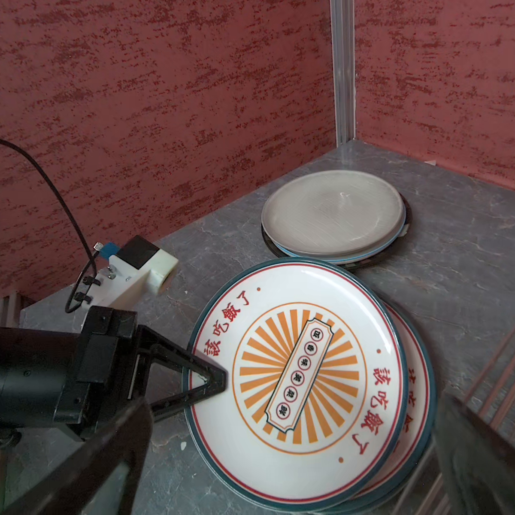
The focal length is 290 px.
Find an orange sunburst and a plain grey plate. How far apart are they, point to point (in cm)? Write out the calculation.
Orange sunburst: pixel (305, 379), depth ~ 25.6 cm
Plain grey plate: pixel (331, 218), depth ~ 43.8 cm
Difference across the image ~ 15.9 cm
Depth difference = 43.8 - 25.6 = 18.2 cm
Straight-line distance = sqrt(difference across the image**2 + depth difference**2) = sqrt(15.9**2 + 18.2**2) = 24.2 cm
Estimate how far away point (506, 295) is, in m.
0.33
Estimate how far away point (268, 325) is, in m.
0.28
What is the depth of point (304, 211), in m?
0.46
